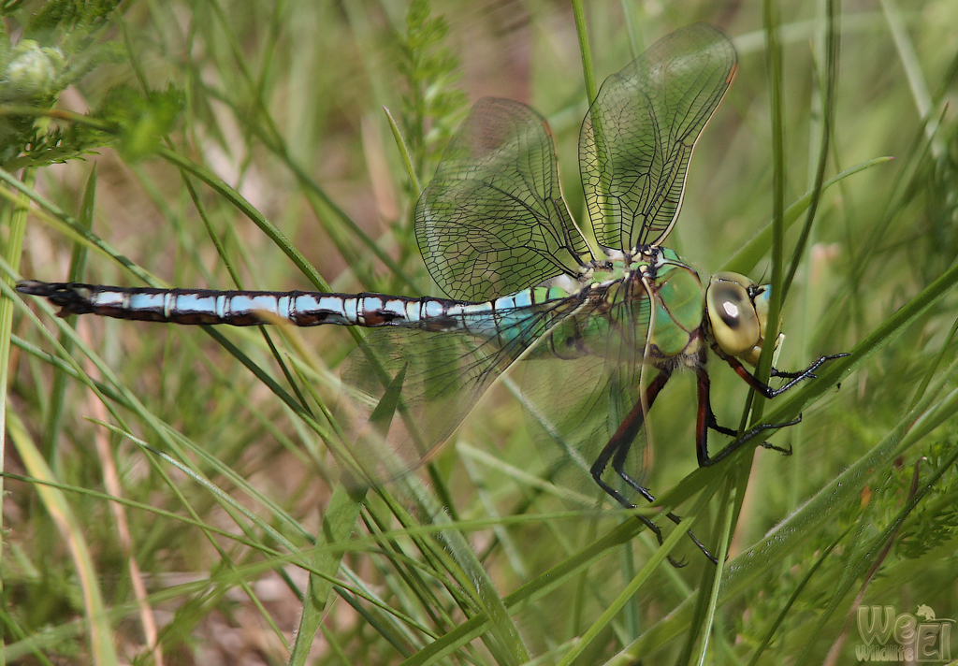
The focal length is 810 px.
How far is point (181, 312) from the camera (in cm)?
7.9
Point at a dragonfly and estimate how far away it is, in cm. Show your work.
Location: (533, 282)
Edges: (22, 288), (769, 288)
Size in pixels = 769 - 22 = 747 px
Physical size ≈ 7.4 cm
Distance from the camera = focal length · physical size / size in pixels = 810 · 7.4 / 747 = 8.0 cm
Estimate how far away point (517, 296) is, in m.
0.085
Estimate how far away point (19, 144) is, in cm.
6.1
